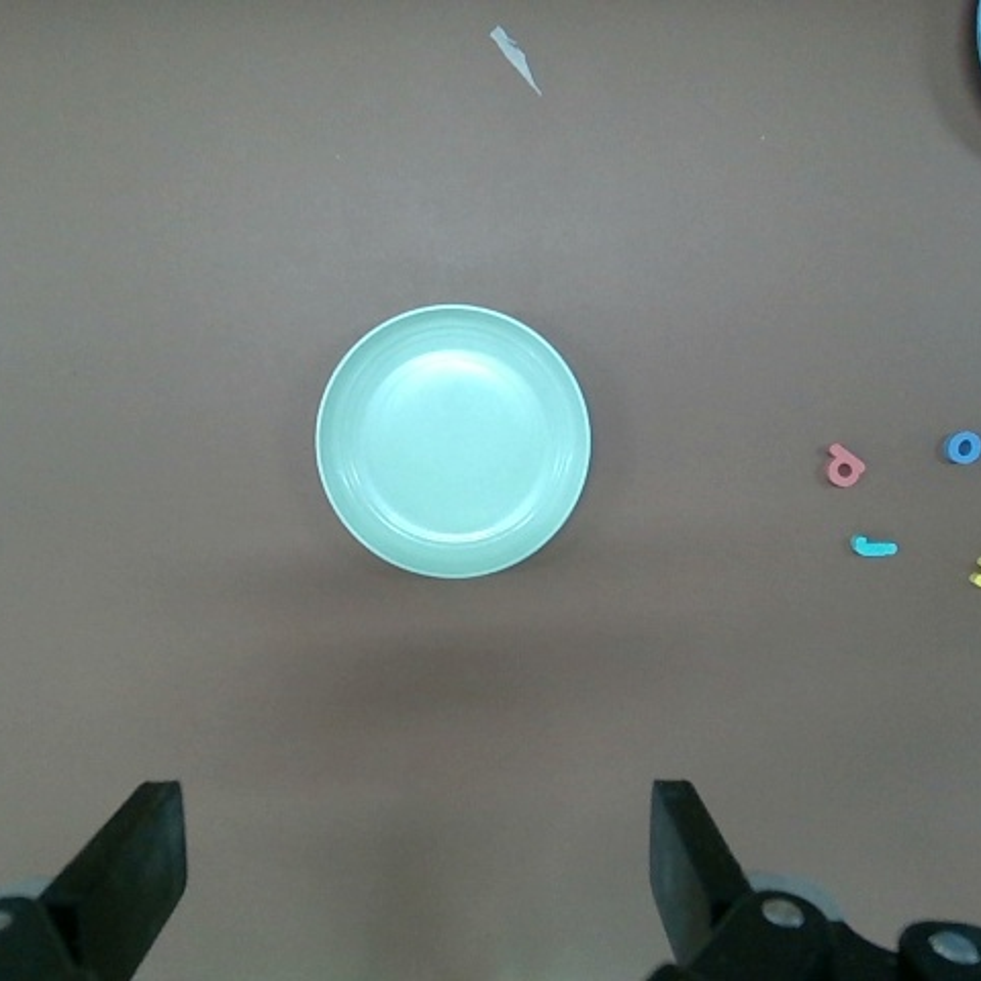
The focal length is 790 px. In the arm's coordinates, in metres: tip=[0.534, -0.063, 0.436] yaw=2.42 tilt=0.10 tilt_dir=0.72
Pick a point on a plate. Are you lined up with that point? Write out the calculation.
Plate: at (452, 440)
Spot straight below the gripper: (463, 474)
Gap right in the image ≈ -0.008 m
Gap up in the image ≈ 0.025 m
Image right, in the arm's axes = (cos(yaw), sin(yaw)) = (cos(2.42), sin(2.42)) = (-0.751, 0.661)
Image up, in the arm's axes = (-sin(yaw), cos(yaw)) = (-0.661, -0.751)
Move = gap right × image right + gap up × image up = -0.008 × (-0.751, 0.661) + 0.025 × (-0.661, -0.751) = (-0.011, -0.024) m
Goal = tip + move = (0.534, -0.063) + (-0.011, -0.024) = (0.523, -0.087) m
Length of the move = √((-0.011)² + (-0.024)²) = 0.026 m
Lined up (within 0.02 m)? 0.026 ≥ 0.02, so no
